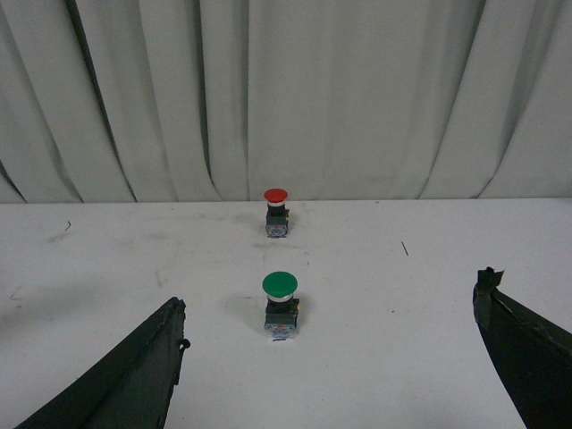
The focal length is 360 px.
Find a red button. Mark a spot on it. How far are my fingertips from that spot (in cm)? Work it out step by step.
Where the fingertips would meet: at (314, 298), depth ~ 10.0 cm
Red button: at (274, 196), depth ~ 56.2 cm
Forward = object depth - fingertip depth = 56.2 - 10.0 = 46.2 cm
Right of the fingertips ~ -2.6 cm
Down from the fingertips ~ -5.8 cm
Straight-line distance = sqrt(forward**2 + right**2 + down**2) = sqrt(46.2**2 + (-2.6)**2 + (-5.8)**2) = 46.6 cm
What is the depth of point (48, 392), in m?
0.358
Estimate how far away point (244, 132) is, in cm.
60.9
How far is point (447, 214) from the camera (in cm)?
65.3
